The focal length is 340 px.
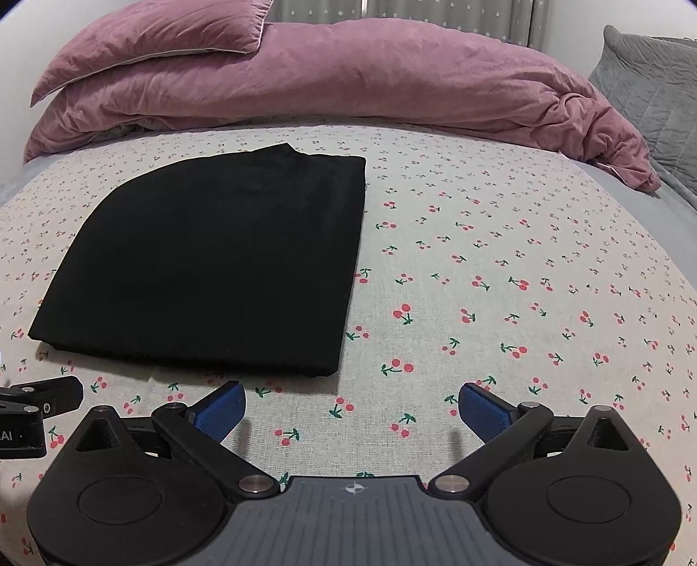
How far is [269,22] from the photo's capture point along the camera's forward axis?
1.937 ft

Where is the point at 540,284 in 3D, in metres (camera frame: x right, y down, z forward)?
(0.157, -0.001, 0.241)

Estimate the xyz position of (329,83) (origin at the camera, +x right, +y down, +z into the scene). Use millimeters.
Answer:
(-37, -362, 527)

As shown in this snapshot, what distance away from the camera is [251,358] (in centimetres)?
16.8

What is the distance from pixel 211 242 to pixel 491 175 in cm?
38.9

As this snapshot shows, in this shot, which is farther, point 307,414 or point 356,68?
point 356,68

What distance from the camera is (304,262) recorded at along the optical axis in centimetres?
23.1

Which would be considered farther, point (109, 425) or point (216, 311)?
point (216, 311)

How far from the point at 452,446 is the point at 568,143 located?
0.762 meters

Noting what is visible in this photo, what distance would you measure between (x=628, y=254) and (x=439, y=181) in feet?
0.871

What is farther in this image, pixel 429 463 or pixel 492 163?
pixel 492 163

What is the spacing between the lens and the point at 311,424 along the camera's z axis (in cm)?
14.6

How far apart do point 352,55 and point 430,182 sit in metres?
0.342

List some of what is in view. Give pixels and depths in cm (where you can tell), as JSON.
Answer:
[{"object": "pants", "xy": [217, 262], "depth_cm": 22.5}, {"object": "grey quilted cushion", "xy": [658, 87]}]

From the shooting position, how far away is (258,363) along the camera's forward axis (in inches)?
6.52

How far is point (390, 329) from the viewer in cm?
19.4

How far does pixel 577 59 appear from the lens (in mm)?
1285

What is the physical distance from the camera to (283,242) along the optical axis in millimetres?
247
